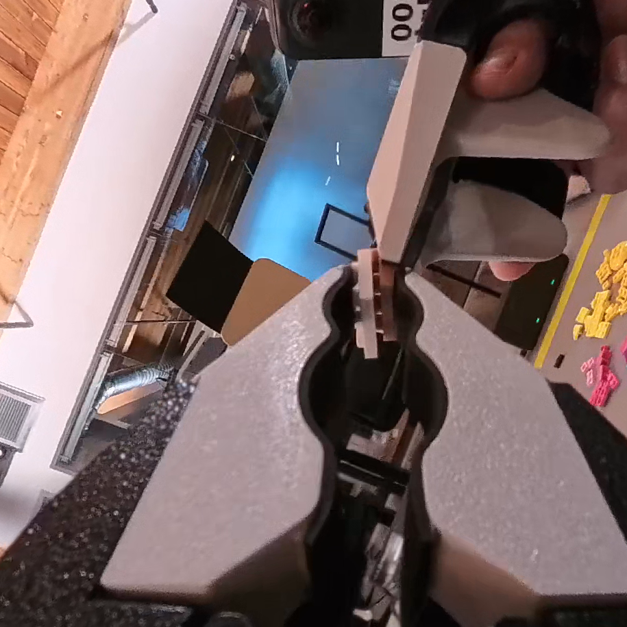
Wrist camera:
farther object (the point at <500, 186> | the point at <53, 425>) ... point at <53, 425>
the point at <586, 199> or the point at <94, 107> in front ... point at <586, 199>
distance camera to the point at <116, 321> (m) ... 4.2
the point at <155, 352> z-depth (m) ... 4.8
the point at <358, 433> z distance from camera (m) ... 4.2
